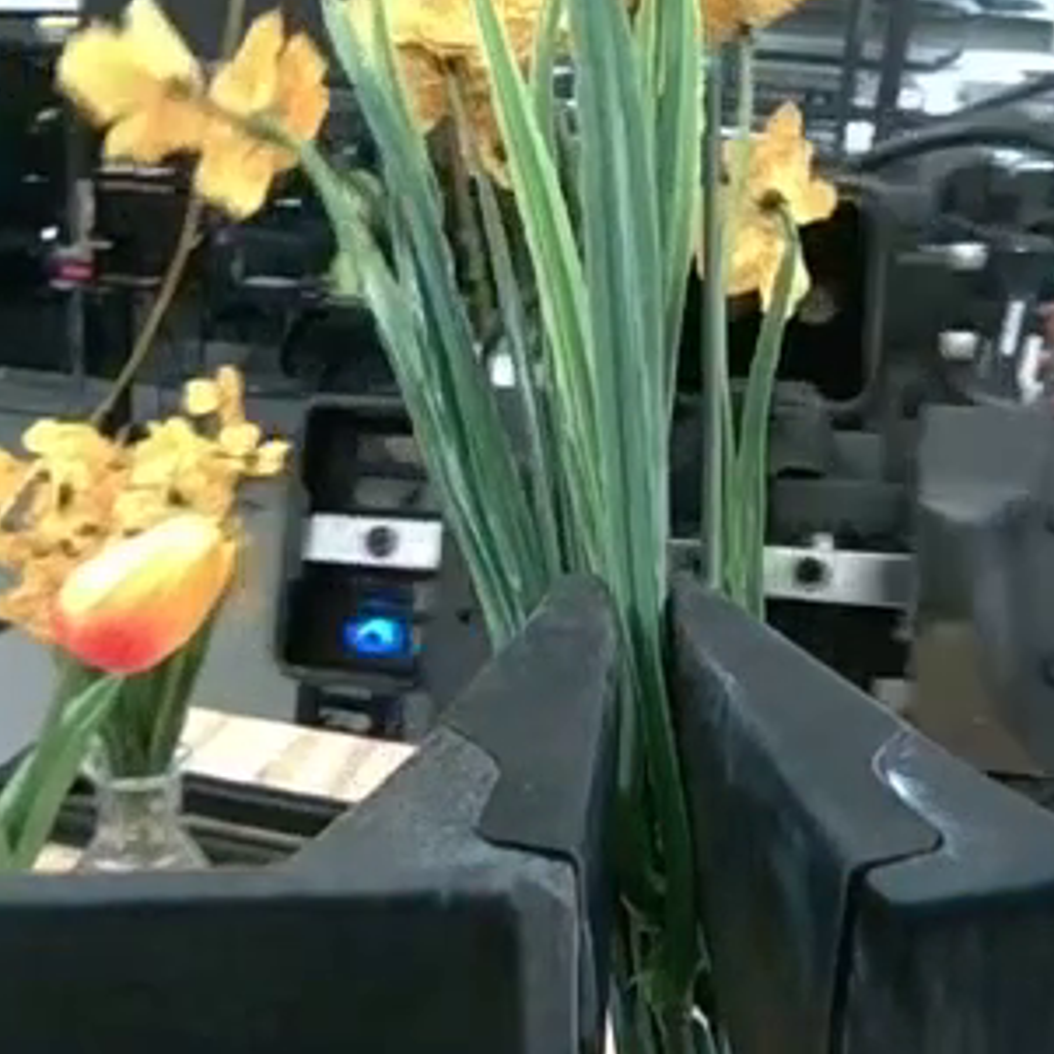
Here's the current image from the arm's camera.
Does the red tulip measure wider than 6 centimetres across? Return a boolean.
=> false
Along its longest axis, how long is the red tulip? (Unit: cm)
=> 4.9 centimetres
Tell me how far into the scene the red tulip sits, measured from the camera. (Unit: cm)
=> 28.9 centimetres
